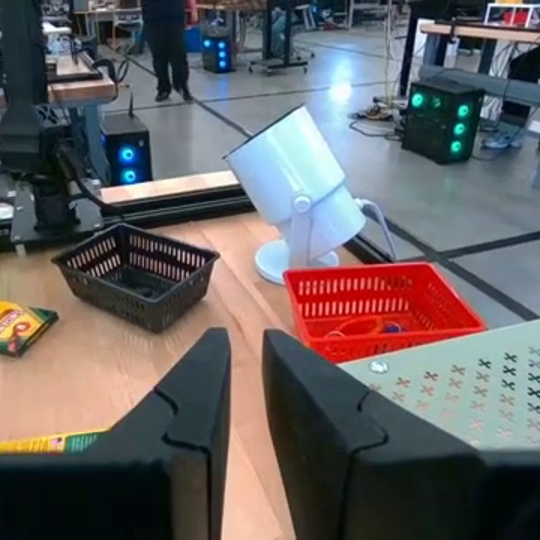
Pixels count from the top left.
Q: Swinging the camera right or left: which one points it more away from the black basket at pixel [135, 272]?
A: Right.
Q: If a pan meant to centre the black basket at pixel [135, 272] went the right way but far too far, which edge of the view would the black basket at pixel [135, 272] drift toward, left or right?
A: Right.
